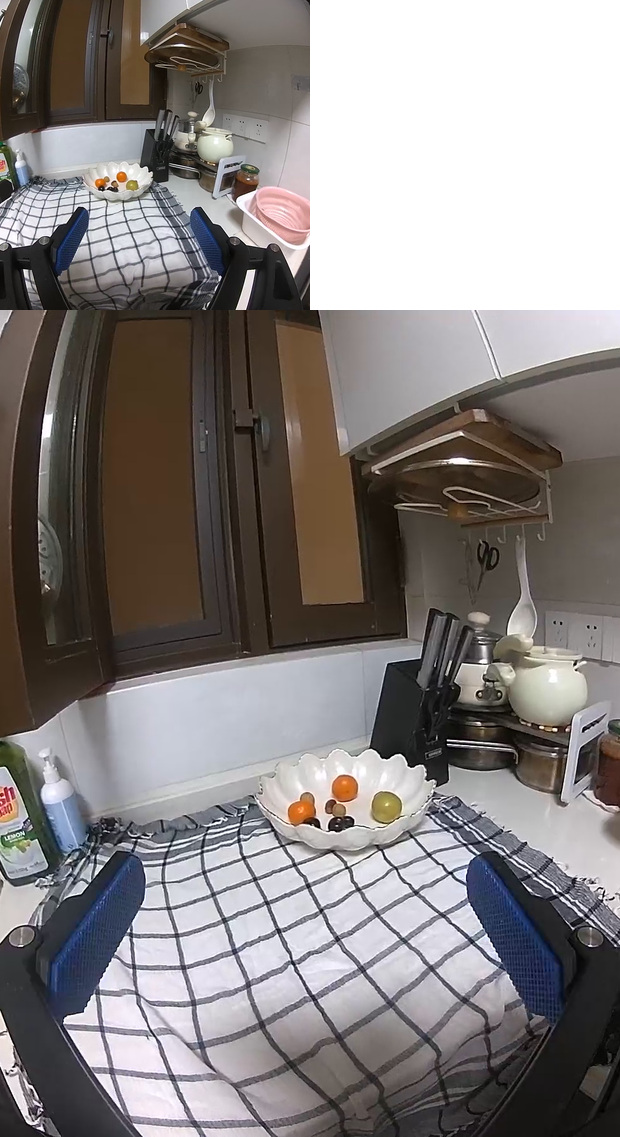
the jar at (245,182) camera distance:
514 millimeters.
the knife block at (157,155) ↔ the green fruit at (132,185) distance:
175 millimeters.
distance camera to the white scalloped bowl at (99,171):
681 millimeters.
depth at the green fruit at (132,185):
583 millimeters.
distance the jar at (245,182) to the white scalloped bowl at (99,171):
621 millimeters.
